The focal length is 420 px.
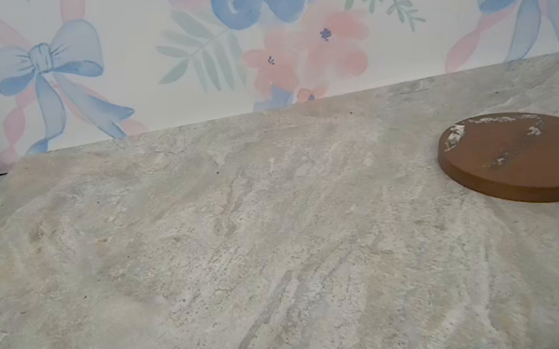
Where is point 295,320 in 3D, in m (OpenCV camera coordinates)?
(0.007, 0.078, 0.240)

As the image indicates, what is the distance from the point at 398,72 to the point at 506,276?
1.101ft

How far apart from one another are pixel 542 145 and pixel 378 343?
21.0cm

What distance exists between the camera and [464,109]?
0.436 metres

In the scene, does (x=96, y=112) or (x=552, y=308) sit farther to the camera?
(x=96, y=112)

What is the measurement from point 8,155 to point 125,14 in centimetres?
23.4

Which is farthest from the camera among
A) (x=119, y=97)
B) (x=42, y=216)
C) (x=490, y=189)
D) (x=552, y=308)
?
(x=119, y=97)

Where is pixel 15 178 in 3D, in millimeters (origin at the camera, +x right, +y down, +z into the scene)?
(-294, 5, 433)

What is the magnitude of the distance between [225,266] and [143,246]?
7.3cm

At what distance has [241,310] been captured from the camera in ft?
0.815

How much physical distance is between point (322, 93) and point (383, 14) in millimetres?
104

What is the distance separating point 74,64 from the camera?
0.479m

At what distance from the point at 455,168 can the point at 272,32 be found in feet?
0.863

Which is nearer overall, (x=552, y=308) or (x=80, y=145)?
(x=552, y=308)

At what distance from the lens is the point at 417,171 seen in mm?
355

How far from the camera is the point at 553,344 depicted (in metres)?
0.219

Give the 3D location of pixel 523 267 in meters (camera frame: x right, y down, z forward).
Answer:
(0.135, 0.051, 0.260)

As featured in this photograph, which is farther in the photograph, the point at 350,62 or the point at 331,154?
the point at 350,62

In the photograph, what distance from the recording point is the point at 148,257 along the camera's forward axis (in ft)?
0.986

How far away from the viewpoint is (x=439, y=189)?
331mm

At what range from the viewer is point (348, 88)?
21.45 inches

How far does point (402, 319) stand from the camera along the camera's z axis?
0.776ft

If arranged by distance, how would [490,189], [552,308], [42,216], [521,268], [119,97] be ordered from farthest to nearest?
[119,97] → [42,216] → [490,189] → [521,268] → [552,308]
